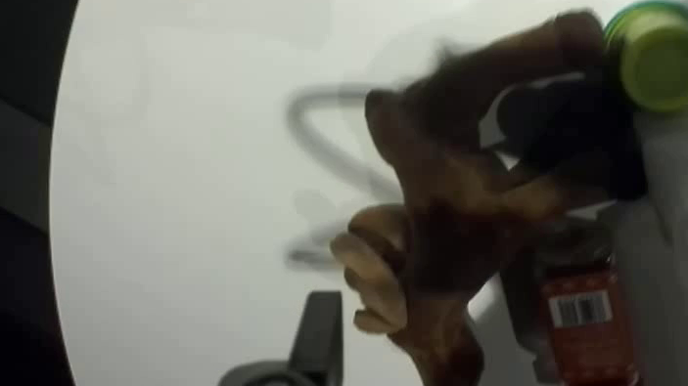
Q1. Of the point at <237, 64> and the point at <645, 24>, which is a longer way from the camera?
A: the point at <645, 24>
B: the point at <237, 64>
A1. B

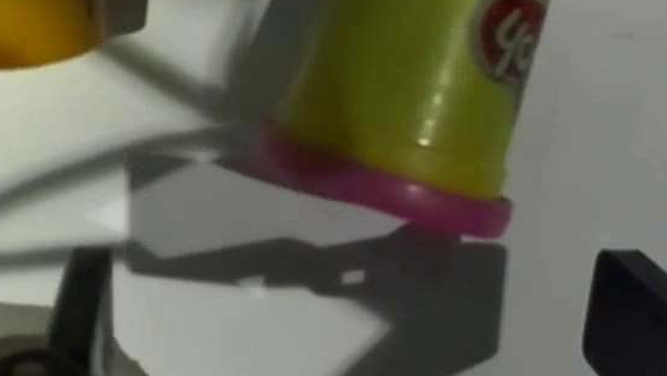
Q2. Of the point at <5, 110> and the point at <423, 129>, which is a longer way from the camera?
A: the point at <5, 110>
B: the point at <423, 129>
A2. A

